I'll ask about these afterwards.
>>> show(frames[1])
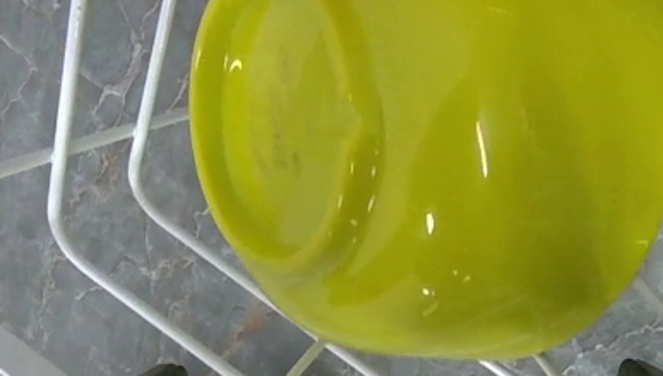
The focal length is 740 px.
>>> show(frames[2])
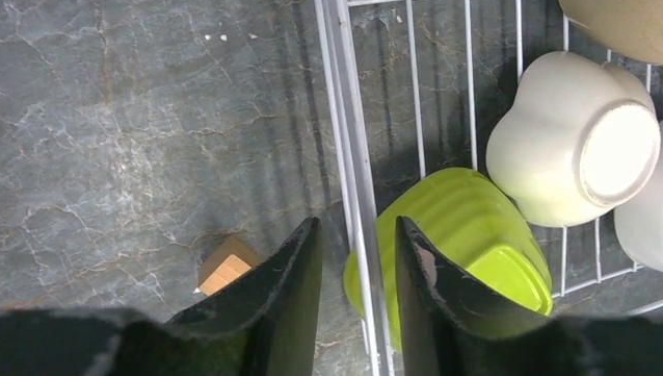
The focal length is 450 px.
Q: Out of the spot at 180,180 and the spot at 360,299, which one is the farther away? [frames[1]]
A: the spot at 180,180
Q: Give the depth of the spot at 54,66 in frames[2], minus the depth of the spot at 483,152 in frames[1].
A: 8.9 cm
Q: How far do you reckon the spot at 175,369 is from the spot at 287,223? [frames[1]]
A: about 3.5 cm
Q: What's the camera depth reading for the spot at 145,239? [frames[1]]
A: about 32.5 cm
